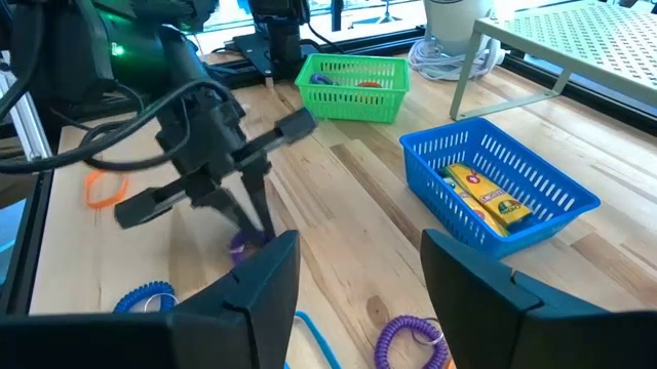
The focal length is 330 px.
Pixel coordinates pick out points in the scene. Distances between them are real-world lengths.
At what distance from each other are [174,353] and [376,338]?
241 mm

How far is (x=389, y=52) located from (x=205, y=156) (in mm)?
547

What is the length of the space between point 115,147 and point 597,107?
69.8 centimetres

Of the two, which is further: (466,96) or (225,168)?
(466,96)

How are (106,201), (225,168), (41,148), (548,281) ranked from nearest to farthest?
(225,168), (548,281), (106,201), (41,148)

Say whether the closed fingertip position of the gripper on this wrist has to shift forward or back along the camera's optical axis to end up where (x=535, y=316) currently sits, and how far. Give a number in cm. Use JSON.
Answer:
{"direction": "back", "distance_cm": 5.3}

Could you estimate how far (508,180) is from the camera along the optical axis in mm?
355

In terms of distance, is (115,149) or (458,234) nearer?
(458,234)

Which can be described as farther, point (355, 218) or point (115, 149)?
point (115, 149)

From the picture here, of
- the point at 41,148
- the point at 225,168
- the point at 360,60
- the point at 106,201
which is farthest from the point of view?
the point at 360,60

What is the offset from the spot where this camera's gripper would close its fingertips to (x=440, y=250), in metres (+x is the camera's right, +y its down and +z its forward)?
(0.018, -0.001, -0.020)

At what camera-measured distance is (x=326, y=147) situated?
433 millimetres

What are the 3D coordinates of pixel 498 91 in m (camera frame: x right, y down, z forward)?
(0.272, -0.154, 0.553)

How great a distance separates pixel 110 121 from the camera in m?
0.483

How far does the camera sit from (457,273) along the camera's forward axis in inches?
3.18

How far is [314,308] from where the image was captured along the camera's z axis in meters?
0.268

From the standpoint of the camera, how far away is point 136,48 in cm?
22.3

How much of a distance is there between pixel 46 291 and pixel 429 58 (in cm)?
60.7

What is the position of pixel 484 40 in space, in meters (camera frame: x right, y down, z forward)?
(0.247, -0.239, 0.550)

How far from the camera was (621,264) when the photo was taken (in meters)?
0.298

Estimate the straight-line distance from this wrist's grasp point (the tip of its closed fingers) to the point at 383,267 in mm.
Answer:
199

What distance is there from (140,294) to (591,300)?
37.1 centimetres

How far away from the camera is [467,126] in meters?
0.376

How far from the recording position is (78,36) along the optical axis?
0.189m

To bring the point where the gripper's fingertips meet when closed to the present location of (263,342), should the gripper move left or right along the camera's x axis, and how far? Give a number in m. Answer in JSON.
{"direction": "left", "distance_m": 0.025}

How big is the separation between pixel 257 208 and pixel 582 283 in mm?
292

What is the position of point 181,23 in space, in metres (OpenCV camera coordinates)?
(-0.118, -0.123, 0.253)
